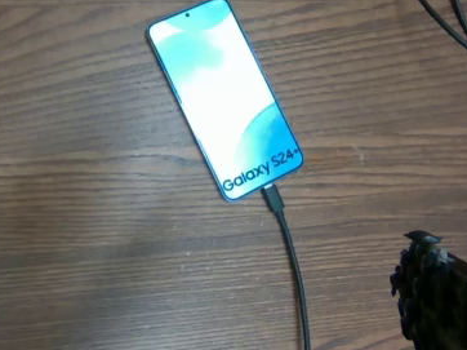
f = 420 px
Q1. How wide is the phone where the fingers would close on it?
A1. about 2.9 inches

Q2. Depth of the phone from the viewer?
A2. about 13.5 inches

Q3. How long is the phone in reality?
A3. about 6.2 inches

